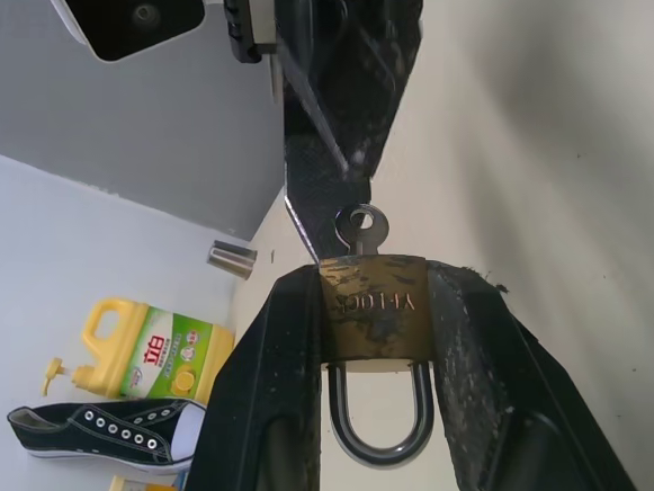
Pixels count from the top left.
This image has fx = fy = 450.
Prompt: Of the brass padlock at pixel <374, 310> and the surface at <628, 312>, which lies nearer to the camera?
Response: the brass padlock at pixel <374, 310>

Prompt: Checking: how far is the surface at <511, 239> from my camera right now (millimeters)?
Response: 208 millimeters

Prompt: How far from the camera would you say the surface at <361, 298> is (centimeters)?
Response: 8.9 centimeters

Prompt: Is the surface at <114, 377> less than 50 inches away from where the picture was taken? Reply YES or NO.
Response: YES

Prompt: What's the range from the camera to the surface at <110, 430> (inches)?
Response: 24.9 inches

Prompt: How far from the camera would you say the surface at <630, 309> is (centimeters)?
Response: 14.5 centimeters

